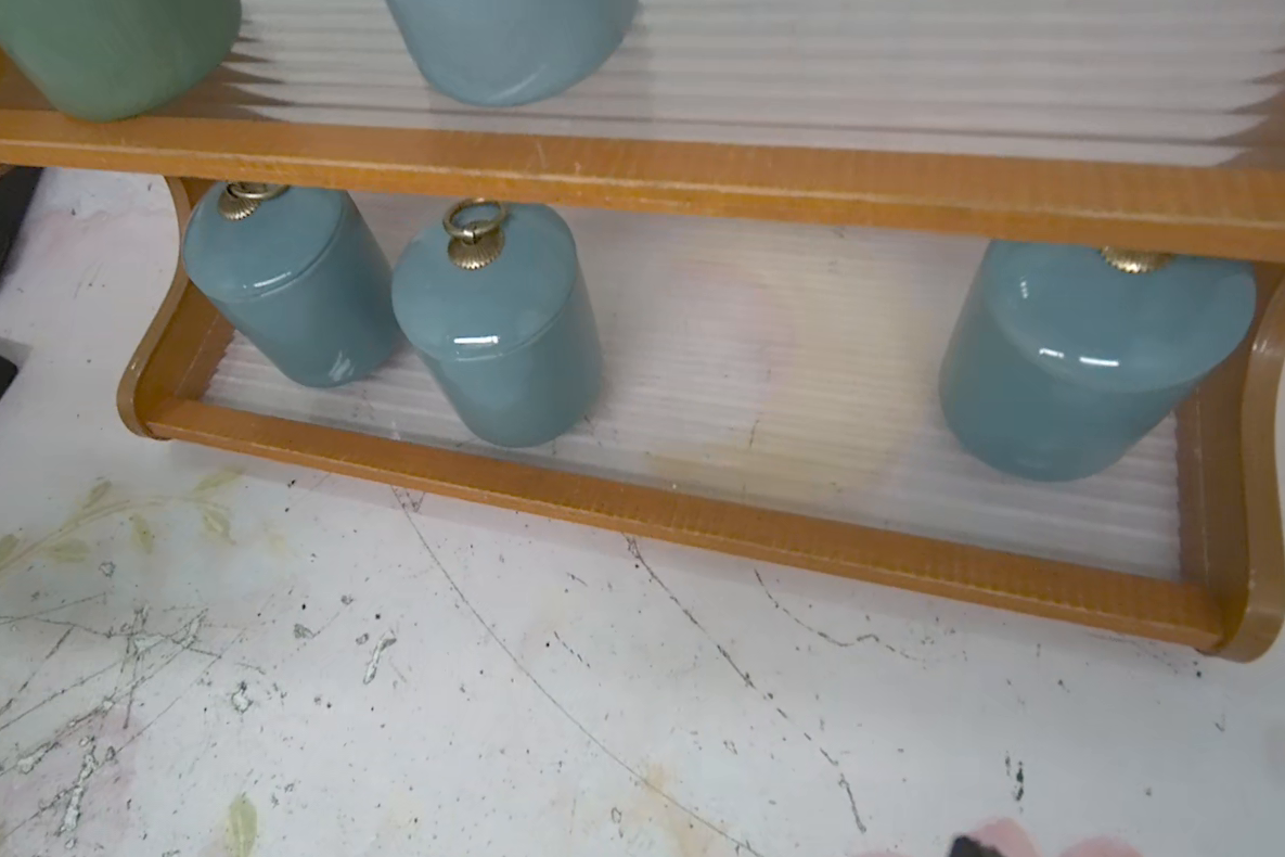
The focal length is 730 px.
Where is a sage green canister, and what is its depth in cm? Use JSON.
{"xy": [492, 295], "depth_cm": 26.6}
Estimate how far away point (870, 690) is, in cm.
28.4
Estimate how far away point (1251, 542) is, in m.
0.24
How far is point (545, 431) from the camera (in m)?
0.32
